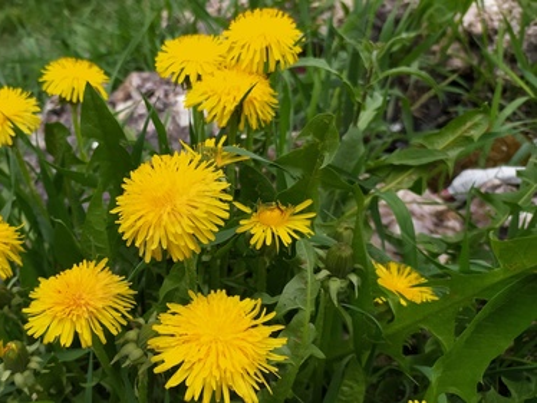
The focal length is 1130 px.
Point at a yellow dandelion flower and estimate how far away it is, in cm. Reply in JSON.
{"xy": [173, 205], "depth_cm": 39.2}
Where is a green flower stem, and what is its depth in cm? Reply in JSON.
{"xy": [29, 181], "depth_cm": 51.8}
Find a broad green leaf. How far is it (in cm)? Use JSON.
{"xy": [105, 138], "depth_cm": 47.4}
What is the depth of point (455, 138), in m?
0.522
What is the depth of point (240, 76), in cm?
44.9
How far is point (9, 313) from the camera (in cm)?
46.7
